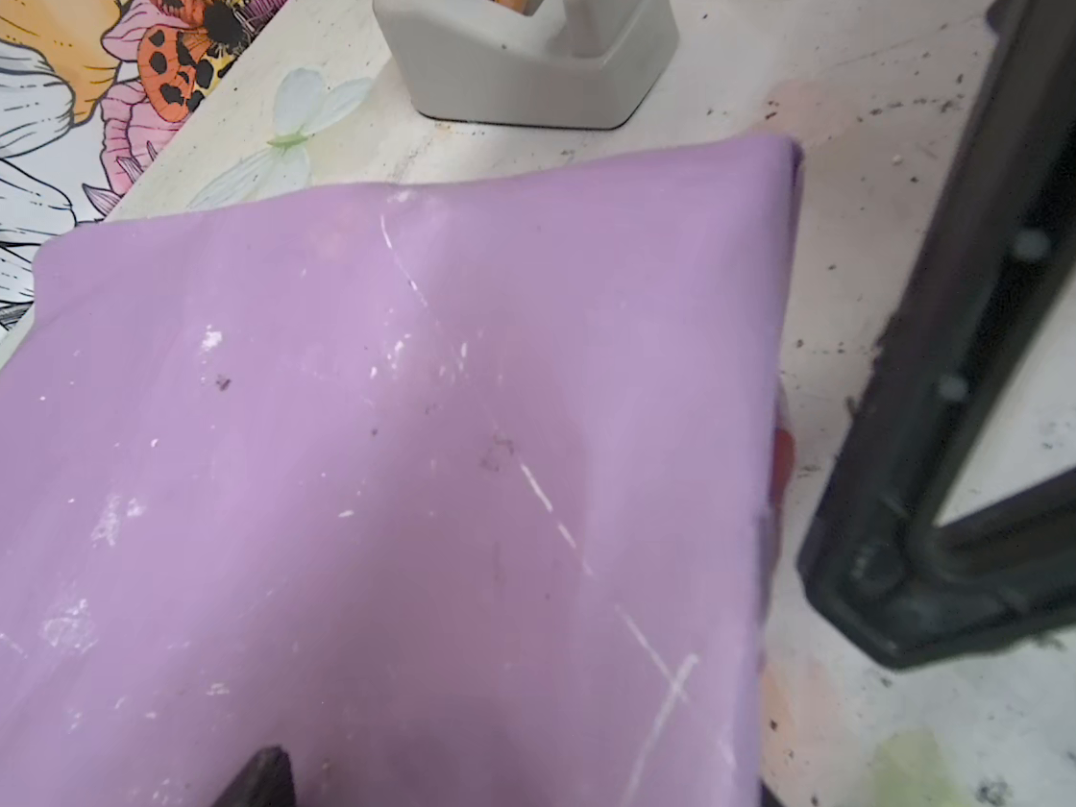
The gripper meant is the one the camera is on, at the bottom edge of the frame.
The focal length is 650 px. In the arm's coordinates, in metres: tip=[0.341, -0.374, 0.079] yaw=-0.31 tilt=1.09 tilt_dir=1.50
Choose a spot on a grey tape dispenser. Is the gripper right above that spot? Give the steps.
Grey tape dispenser: at (528, 35)
Spot straight below the gripper: (493, 794)
Error right in the image ≈ 0.002 m
Error up in the image ≈ 0.236 m
Image right, in the arm's axes = (cos(yaw), sin(yaw)) = (cos(-0.31), sin(-0.31)) = (0.952, -0.305)
Image up, in the arm's axes = (-sin(yaw), cos(yaw)) = (0.305, 0.952)
Move = error right × image right + error up × image up = 0.002 × (0.952, -0.305) + 0.236 × (0.305, 0.952) = (0.074, 0.224) m
Goal = tip + move = (0.341, -0.374) + (0.074, 0.224) = (0.415, -0.150) m
Distance to move = √(0.074² + 0.224²) = 0.236 m
Lined up (within 0.02 m)? 0.236 ≥ 0.02, so no
